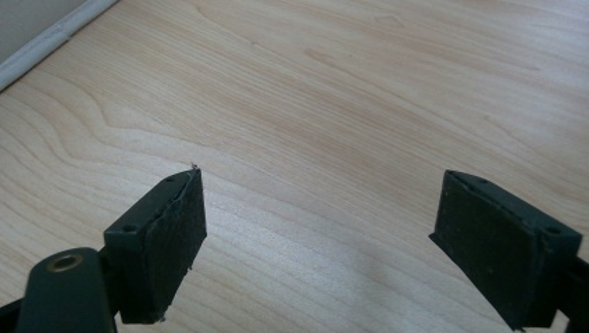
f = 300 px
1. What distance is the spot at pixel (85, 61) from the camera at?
about 0.192 m
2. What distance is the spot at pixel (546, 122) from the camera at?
about 0.175 m
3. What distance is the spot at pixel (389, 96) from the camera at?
about 0.183 m
